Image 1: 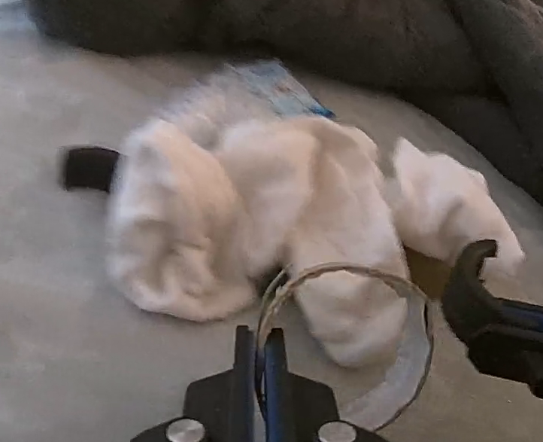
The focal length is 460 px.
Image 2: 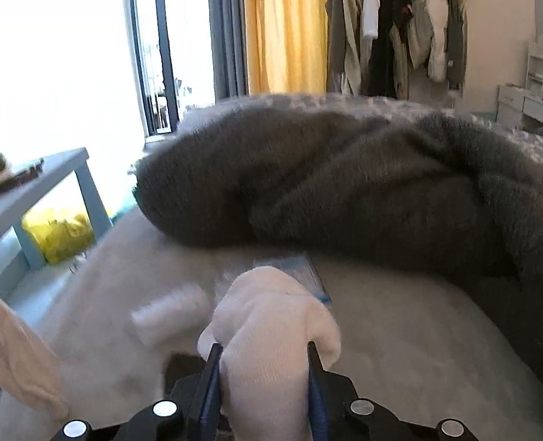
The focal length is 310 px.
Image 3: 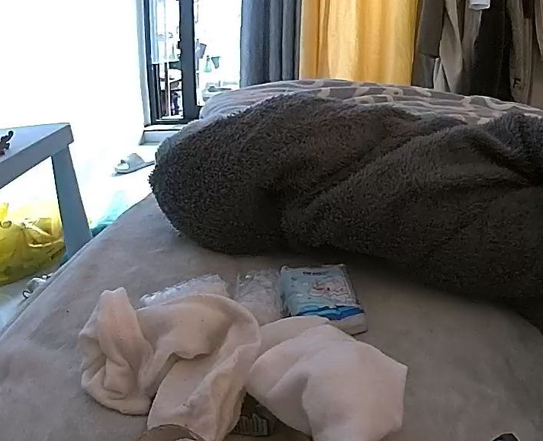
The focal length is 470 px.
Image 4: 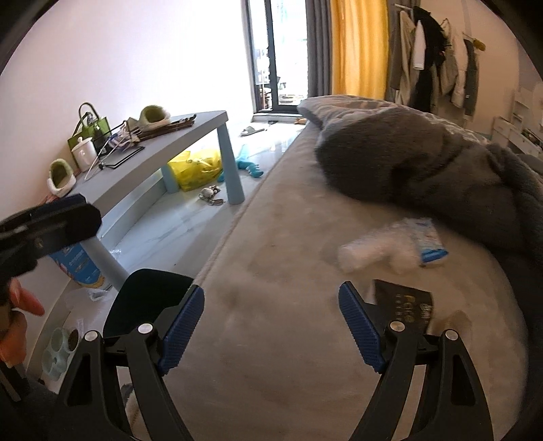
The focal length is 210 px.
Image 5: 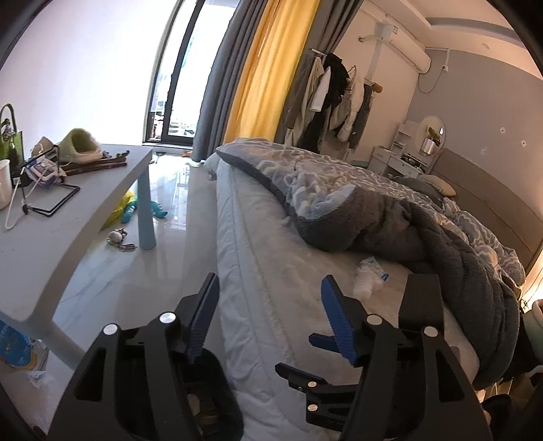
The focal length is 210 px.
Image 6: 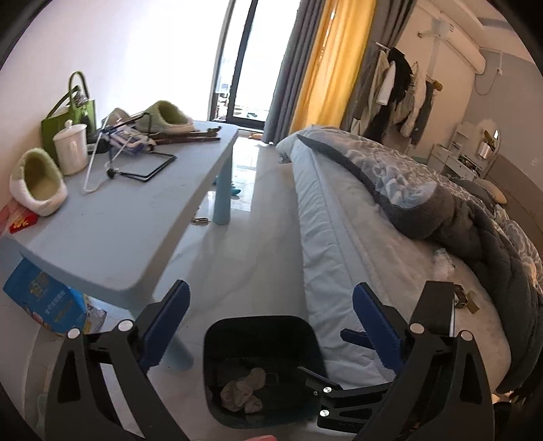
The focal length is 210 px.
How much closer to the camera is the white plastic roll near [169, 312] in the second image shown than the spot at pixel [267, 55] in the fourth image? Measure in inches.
55.0
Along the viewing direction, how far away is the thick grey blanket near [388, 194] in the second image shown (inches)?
10.2
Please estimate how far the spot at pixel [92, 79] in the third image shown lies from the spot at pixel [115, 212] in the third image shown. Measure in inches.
28.6
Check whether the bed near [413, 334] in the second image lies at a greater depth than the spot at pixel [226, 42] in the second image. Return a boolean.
False
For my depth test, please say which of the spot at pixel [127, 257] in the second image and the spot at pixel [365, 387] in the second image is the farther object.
spot at pixel [127, 257] in the second image
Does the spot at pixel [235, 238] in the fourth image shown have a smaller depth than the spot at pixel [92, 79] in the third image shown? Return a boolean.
True
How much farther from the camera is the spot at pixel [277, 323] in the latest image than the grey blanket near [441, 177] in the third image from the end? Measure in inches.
7.7
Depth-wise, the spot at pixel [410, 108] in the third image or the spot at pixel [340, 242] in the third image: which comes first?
spot at pixel [340, 242] in the third image
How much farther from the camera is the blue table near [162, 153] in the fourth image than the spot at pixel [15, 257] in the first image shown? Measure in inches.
13.4
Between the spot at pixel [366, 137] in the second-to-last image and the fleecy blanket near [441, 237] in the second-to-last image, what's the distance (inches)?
84.6
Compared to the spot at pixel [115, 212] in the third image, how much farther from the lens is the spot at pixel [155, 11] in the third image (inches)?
25.8
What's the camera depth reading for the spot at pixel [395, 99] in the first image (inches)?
15.9
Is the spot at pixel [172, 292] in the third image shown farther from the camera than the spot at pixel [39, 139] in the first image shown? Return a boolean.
True
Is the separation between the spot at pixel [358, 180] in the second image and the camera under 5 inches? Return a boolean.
False
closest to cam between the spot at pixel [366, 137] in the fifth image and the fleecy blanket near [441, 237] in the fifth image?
fleecy blanket near [441, 237] in the fifth image
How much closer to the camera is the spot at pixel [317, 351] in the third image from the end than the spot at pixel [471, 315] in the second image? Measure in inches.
4.0
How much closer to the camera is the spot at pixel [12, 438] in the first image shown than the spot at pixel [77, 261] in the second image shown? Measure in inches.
34.2
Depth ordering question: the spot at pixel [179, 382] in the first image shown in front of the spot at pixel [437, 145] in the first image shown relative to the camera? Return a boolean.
True
